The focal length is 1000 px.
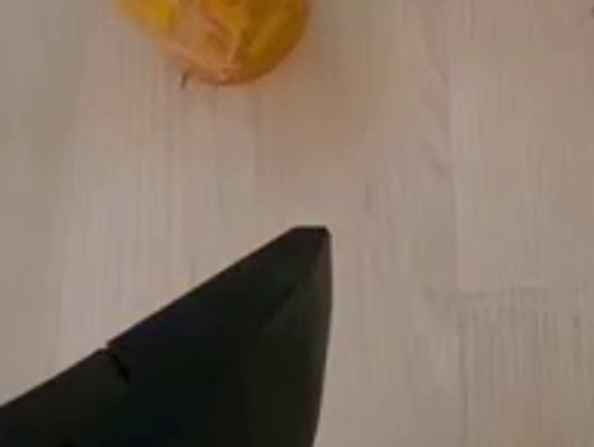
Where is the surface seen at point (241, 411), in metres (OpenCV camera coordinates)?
(-0.004, 0.014, 0.081)

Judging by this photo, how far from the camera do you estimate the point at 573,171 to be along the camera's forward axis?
21.9 centimetres

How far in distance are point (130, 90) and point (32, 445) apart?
0.196 m

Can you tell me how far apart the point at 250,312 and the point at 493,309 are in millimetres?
139

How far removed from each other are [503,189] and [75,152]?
0.106m

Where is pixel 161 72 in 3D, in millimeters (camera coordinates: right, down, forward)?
(-33, -38, 255)

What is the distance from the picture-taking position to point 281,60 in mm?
245

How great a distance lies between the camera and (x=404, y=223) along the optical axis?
22.7cm

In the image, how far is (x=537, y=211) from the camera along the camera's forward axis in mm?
219

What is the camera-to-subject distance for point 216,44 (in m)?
0.227

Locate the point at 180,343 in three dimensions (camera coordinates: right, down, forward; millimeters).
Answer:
(-9, 9, 81)

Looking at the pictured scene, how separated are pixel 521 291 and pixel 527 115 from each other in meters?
0.041

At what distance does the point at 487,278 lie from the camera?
21.9cm

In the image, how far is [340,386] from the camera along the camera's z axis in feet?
0.729

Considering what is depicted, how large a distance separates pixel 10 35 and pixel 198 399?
21.8cm

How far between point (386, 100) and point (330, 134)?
1.5cm

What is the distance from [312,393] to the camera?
103 mm

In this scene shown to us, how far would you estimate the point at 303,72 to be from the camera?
244 mm
